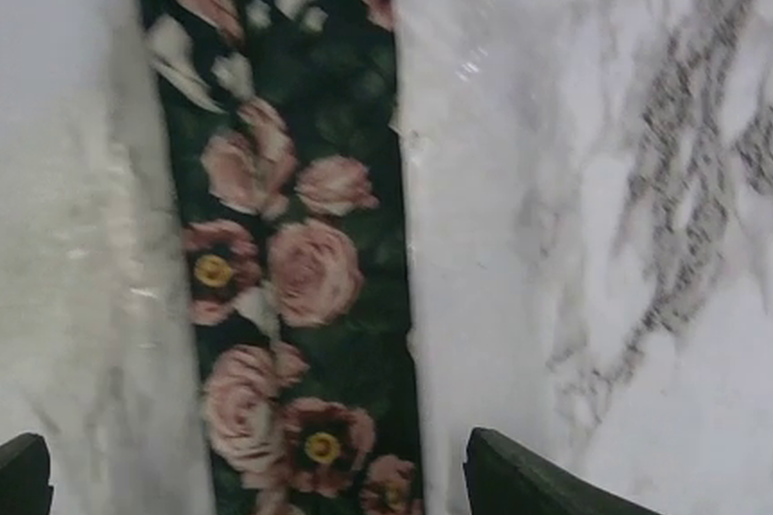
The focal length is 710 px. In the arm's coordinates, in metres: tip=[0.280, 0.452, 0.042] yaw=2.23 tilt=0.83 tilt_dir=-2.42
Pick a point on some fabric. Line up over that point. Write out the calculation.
Fabric: pixel (269, 18)
Where the gripper would land: (264, 434)
Error right in the image ≈ 0.003 m
Error up in the image ≈ 0.094 m
Image right, in the arm's axes = (cos(yaw), sin(yaw)) = (cos(2.23), sin(2.23)) = (-0.612, 0.790)
Image up, in the arm's axes = (-sin(yaw), cos(yaw)) = (-0.790, -0.612)
Move = error right · image right + error up · image up = 0.003 · (-0.612, 0.790) + 0.094 · (-0.790, -0.612) = (-0.076, -0.055) m
Goal = tip + move = (0.280, 0.452) + (-0.076, -0.055) = (0.204, 0.397) m
Distance to move = √((-0.076)² + (-0.055)²) = 0.094 m
Already lined up (within 0.02 m)? 0.094 ≥ 0.02, so no
